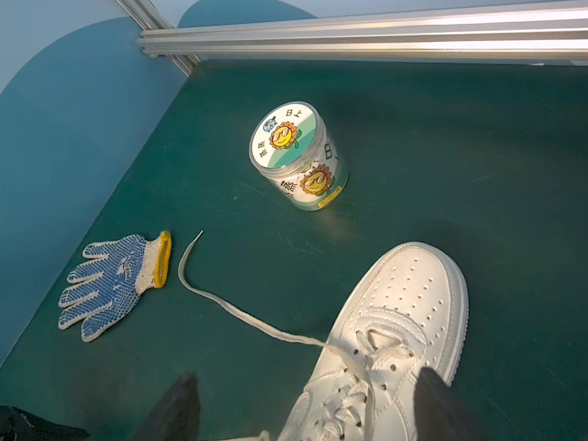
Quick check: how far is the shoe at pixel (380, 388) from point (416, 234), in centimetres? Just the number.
15.0

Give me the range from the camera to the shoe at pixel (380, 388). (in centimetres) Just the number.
22.6

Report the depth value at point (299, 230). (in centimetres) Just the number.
39.9

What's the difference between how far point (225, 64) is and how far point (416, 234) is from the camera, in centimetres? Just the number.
29.5

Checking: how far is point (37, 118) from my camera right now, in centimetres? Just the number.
56.6

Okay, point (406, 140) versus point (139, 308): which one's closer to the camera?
point (406, 140)

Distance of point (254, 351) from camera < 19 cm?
Nope

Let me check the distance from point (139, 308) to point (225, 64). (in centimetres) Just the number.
41.7

